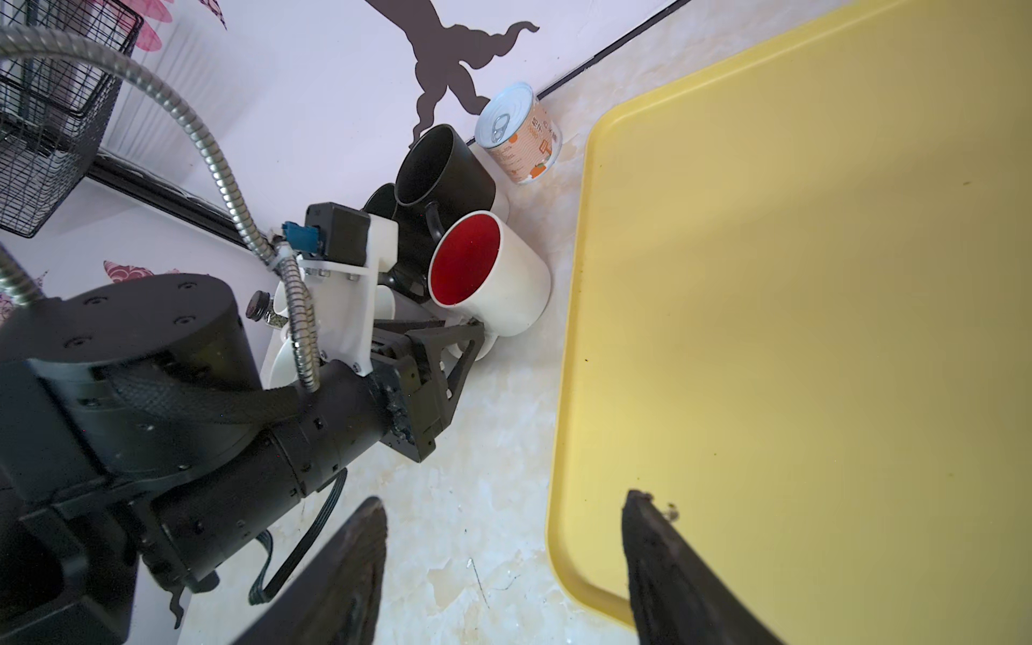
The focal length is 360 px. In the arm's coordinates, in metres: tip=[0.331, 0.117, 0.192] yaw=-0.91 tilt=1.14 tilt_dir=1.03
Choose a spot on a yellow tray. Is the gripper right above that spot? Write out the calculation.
Yellow tray: at (797, 364)
Going straight down, the gripper lands at: (679, 525)
Offset right in the image ≈ 0.084 m
Offset up in the image ≈ 0.073 m
Image right, in the arm's axes = (cos(yaw), sin(yaw)) = (cos(-0.91), sin(-0.91)) = (0.614, -0.790)
Image up, in the arm's axes = (-sin(yaw), cos(yaw)) = (0.790, 0.614)
Move = offset right · image right + offset up · image up = 0.084 · (0.614, -0.790) + 0.073 · (0.790, 0.614) = (0.109, -0.022) m
Goal = tip + move = (0.331, 0.117) + (0.109, -0.022) = (0.440, 0.095) m
Length of the move = √(0.109² + (-0.022)²) = 0.111 m
Lined up (within 0.02 m)? 0.111 ≥ 0.02, so no
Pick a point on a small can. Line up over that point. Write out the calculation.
Small can: at (517, 133)
Going straight down, the gripper lands at: (679, 525)
Offset right in the image ≈ -0.055 m
Offset up in the image ≈ 0.316 m
Image right, in the arm's axes = (cos(yaw), sin(yaw)) = (cos(-0.91), sin(-0.91)) = (0.614, -0.790)
Image up, in the arm's axes = (-sin(yaw), cos(yaw)) = (0.790, 0.614)
Move = offset right · image right + offset up · image up = -0.055 · (0.614, -0.790) + 0.316 · (0.790, 0.614) = (0.216, 0.237) m
Goal = tip + move = (0.331, 0.117) + (0.216, 0.237) = (0.547, 0.354) m
Length of the move = √(0.216² + 0.237²) = 0.321 m
Lined up before moving (within 0.02 m)? 0.321 ≥ 0.02, so no
